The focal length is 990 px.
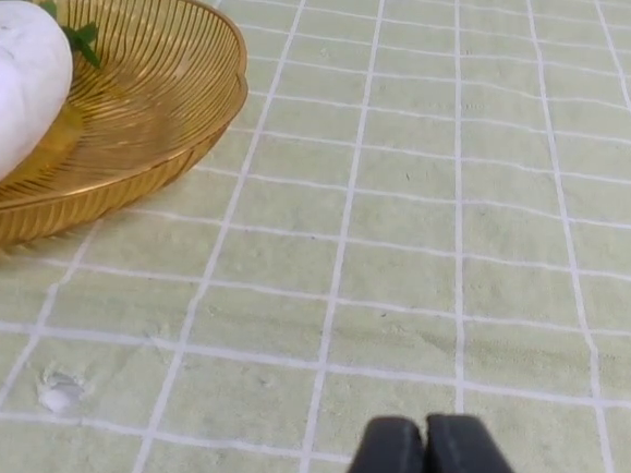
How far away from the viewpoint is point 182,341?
0.355 m

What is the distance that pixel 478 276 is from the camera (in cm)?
40.2

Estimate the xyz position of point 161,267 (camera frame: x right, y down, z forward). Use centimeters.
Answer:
(-5.9, 1.2, 38.9)

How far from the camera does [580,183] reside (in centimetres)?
47.1

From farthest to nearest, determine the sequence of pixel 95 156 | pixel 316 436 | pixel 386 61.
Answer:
pixel 386 61 > pixel 95 156 > pixel 316 436

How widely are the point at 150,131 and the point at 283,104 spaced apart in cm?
8.1

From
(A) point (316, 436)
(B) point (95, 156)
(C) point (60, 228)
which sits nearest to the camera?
(A) point (316, 436)

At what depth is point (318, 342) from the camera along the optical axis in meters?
0.360

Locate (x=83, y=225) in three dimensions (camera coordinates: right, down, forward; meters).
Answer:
(-0.093, -0.005, 0.408)

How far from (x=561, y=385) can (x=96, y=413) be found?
16.1 cm

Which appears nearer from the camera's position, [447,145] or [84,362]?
[84,362]

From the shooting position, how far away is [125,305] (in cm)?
36.8

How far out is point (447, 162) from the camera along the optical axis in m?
0.477

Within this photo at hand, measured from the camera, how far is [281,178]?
1.483 feet

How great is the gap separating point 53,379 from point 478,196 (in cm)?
21.1

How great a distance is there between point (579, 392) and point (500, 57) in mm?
292

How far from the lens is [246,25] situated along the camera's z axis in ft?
1.939

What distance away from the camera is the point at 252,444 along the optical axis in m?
0.318

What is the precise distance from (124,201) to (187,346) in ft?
0.244

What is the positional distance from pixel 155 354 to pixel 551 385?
141 mm

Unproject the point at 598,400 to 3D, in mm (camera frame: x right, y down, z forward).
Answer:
(101, 58, 345)

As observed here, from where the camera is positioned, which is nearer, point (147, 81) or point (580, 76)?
point (147, 81)

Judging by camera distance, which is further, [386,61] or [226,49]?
[386,61]
